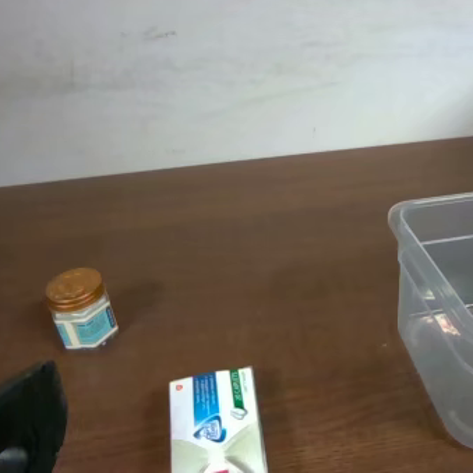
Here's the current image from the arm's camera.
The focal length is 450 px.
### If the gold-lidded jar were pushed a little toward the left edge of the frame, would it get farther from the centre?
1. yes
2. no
1. yes

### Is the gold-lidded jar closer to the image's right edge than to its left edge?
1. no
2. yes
1. no

